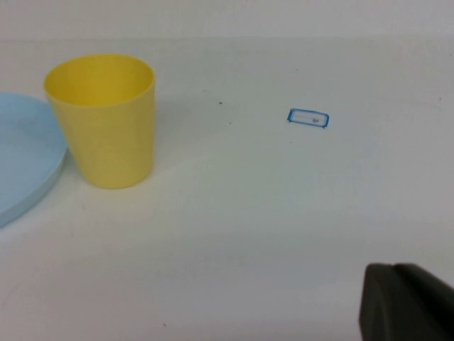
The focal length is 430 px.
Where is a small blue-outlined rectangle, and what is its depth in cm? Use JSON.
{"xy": [309, 117], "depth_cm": 41.5}
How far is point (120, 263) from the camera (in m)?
0.285
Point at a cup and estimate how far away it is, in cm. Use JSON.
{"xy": [100, 95], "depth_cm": 35.7}
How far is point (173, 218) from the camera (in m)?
0.316
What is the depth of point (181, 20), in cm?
53.1
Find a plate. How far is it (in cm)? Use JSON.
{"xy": [32, 141], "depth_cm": 37.1}
